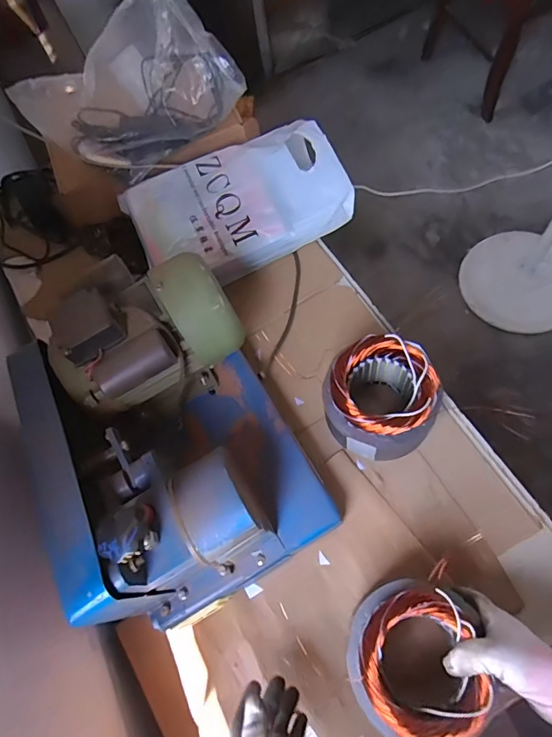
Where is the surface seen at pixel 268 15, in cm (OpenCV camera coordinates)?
(-3.2, -156.0, 200.7)

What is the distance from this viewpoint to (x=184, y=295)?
1.846 ft

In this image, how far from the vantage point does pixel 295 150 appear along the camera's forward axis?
0.764 meters

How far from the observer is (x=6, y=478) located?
0.595 m

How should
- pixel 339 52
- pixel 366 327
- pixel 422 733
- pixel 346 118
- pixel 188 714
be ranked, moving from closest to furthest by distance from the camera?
pixel 422 733 < pixel 188 714 < pixel 366 327 < pixel 346 118 < pixel 339 52

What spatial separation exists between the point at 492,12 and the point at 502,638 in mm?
2067

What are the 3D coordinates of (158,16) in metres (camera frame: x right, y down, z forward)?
(-0.190, -0.569, 0.733)

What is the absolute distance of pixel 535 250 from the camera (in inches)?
60.05

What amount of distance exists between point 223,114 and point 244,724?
893 mm

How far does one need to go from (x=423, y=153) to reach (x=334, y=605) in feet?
6.043

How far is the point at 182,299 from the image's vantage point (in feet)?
1.844

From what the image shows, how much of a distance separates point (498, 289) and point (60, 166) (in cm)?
139.2

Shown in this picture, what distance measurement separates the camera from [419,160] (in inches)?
74.43

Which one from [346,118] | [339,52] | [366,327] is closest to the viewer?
[366,327]

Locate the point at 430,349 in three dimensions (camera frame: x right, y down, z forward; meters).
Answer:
(0.498, -0.062, 1.463)

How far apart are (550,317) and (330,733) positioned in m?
1.462

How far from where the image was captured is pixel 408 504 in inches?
24.53

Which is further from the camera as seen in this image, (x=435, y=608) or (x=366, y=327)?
(x=366, y=327)

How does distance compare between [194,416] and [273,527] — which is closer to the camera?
[273,527]

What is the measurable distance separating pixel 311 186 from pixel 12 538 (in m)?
0.662

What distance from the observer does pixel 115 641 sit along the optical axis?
601 mm

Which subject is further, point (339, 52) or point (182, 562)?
point (339, 52)

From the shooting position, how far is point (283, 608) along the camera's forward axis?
59.5cm
